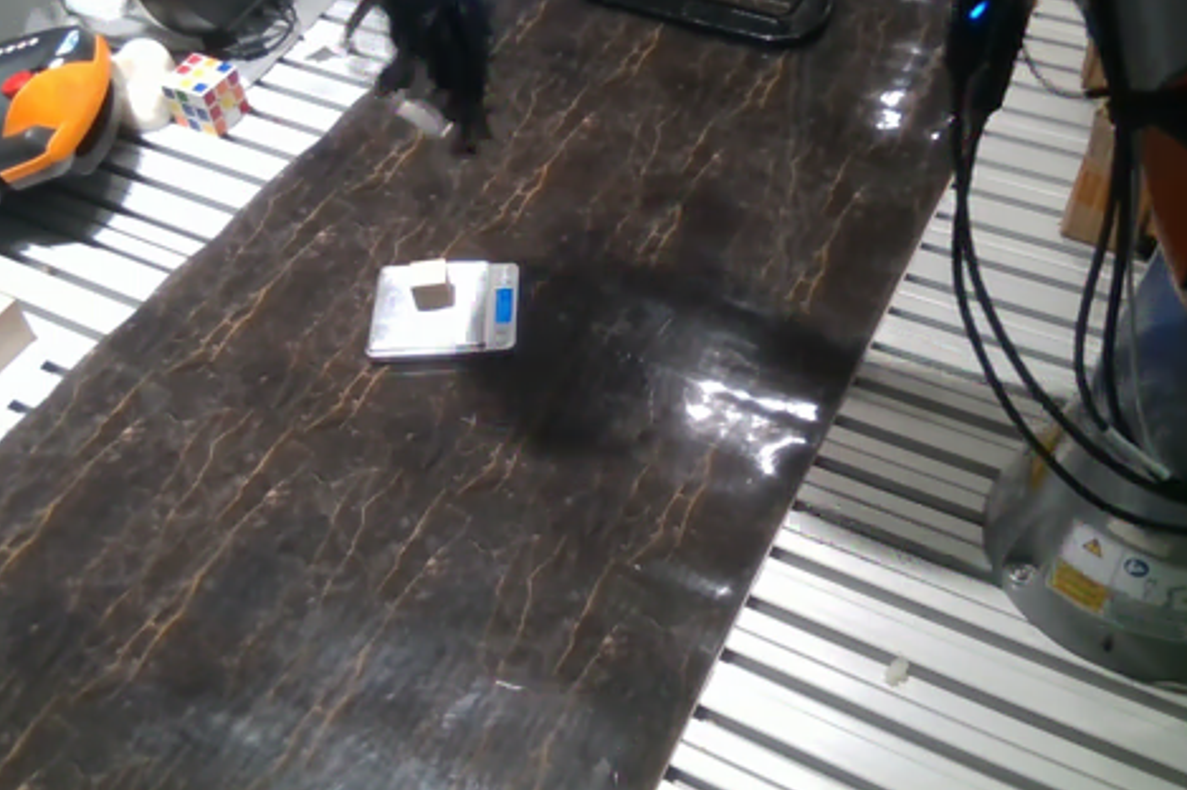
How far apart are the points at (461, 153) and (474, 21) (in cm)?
9.3
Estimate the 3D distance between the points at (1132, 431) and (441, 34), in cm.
50.0
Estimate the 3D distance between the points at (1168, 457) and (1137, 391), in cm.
4.1
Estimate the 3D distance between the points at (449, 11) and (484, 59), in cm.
6.0
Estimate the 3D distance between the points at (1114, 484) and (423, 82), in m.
0.518
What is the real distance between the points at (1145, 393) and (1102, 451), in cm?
4.3
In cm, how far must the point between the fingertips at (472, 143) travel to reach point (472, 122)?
1.5
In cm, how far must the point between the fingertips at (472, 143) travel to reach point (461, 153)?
2.5
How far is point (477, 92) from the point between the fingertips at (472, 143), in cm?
4.0
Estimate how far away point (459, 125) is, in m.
0.825
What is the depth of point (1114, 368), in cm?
69.0
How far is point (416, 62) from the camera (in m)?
0.767
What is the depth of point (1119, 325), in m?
0.695
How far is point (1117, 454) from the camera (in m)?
0.683
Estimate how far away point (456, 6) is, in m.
0.800
